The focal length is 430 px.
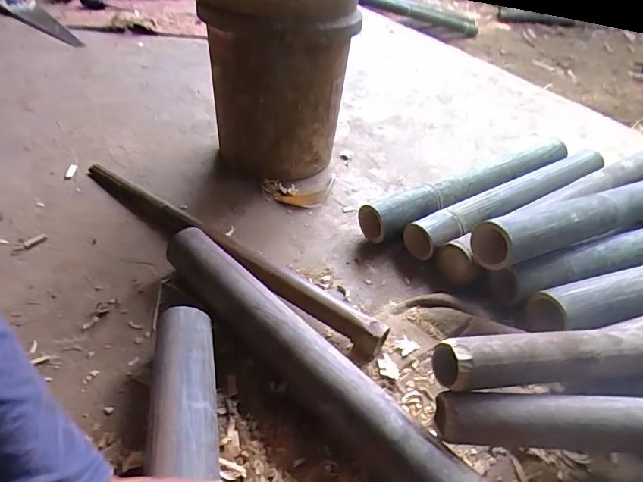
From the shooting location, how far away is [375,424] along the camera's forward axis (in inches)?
18.29

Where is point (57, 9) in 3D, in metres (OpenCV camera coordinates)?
(-0.764, -0.670, 1.240)

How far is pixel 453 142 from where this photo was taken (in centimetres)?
112.6

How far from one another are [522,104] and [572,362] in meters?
1.078

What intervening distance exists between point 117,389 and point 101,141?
1.965 ft

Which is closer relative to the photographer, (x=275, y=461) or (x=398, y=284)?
(x=275, y=461)

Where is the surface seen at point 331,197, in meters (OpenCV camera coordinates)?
(0.021, -0.089, 0.875)

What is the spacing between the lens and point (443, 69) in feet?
4.691

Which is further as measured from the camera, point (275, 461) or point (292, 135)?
point (292, 135)

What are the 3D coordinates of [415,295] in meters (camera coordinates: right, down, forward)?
(0.156, 0.089, 0.707)

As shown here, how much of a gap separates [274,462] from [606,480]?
1.301 ft

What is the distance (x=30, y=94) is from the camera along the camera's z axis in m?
1.091

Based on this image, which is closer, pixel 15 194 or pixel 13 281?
pixel 13 281

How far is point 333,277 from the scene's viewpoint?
716 millimetres

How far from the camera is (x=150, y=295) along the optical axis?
653 millimetres

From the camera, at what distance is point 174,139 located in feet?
3.390

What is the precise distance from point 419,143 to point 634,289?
23.58 inches

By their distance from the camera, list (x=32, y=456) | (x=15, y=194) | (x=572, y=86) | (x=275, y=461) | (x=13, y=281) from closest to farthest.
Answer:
(x=32, y=456)
(x=275, y=461)
(x=13, y=281)
(x=15, y=194)
(x=572, y=86)

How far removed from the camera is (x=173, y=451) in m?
0.416

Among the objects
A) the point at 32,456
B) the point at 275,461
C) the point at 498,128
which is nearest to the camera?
the point at 32,456

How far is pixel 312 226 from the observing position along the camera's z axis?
2.663 ft

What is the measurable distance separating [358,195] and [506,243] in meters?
0.337

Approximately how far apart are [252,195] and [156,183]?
206mm
